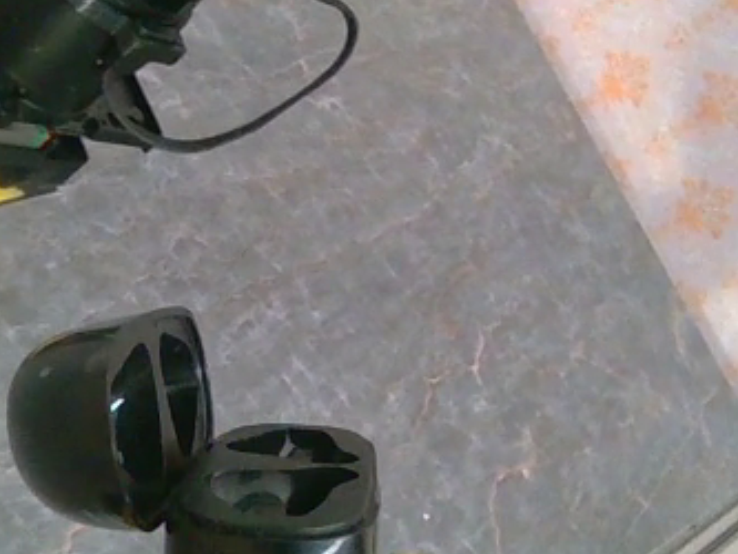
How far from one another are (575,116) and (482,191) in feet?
0.759

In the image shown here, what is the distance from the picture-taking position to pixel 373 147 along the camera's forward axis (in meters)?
0.573

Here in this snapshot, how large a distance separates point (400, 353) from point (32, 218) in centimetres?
21.7

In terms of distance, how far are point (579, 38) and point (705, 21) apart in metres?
0.116

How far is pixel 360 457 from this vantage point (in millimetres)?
96

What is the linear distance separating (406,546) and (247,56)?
297mm

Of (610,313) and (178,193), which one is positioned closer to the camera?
(178,193)

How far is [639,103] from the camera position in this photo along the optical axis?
0.862m

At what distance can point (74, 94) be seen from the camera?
0.252 metres

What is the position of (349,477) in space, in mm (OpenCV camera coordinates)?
(-2, 21, 91)

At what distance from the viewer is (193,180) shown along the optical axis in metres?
0.440

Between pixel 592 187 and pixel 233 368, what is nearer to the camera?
pixel 233 368

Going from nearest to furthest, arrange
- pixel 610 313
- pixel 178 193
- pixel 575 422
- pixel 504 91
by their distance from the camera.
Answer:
pixel 178 193 < pixel 575 422 < pixel 610 313 < pixel 504 91

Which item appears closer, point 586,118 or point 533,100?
point 533,100

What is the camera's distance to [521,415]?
0.541 metres

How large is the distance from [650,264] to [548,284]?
0.180m

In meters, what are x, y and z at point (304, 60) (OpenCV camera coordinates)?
(-0.042, -0.139, 0.567)

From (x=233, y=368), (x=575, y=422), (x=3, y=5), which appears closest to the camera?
(x=3, y=5)

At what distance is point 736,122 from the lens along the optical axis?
0.812m

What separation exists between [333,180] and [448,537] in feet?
0.702

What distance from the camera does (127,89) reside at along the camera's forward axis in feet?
0.974

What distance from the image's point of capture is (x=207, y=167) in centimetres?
45.3

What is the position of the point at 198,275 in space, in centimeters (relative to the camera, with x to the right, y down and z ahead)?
(-8.2, -0.1, 41.1)
